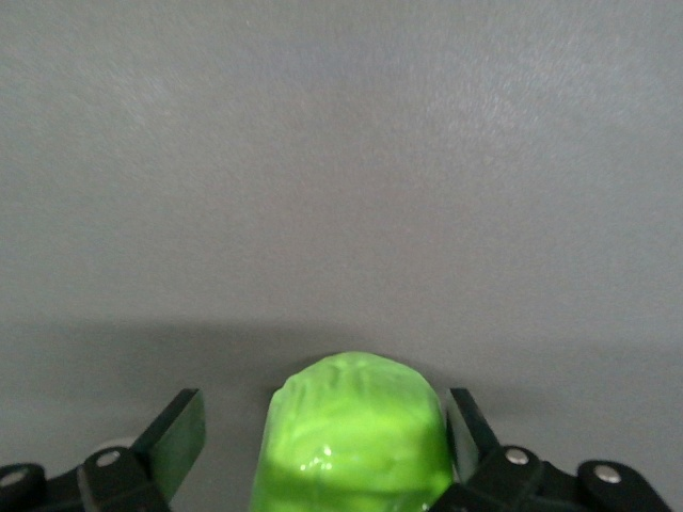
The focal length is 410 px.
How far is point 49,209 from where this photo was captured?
172 millimetres

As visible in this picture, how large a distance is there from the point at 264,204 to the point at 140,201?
52 mm

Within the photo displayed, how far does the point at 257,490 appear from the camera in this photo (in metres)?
0.128

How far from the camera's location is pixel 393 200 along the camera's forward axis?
0.166 metres

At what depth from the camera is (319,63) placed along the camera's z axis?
0.163m

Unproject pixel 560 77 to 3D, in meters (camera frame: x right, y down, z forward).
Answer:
(0.085, -0.071, 0.160)

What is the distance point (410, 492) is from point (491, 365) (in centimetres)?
7.0

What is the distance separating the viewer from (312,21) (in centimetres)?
16.2

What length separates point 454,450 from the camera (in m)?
0.135

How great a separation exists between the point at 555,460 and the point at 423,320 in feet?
0.272

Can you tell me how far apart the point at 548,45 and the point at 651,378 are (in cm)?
14.1

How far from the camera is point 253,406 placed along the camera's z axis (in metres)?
0.175

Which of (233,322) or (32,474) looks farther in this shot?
(233,322)

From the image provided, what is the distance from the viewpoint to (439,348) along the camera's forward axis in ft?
0.559

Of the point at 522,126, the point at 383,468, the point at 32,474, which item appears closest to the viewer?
the point at 32,474

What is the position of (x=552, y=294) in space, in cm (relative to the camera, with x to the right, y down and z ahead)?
(8.5, 1.5, 16.7)

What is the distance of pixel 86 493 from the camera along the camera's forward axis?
0.093 m

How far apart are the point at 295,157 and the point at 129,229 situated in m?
0.076

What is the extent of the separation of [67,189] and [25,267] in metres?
0.039

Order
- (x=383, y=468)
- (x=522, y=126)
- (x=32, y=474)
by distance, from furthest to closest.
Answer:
(x=522, y=126) → (x=383, y=468) → (x=32, y=474)

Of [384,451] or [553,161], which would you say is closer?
[384,451]

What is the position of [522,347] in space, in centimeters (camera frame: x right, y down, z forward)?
(7.3, 3.7, 16.9)

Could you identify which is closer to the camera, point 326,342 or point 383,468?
point 383,468
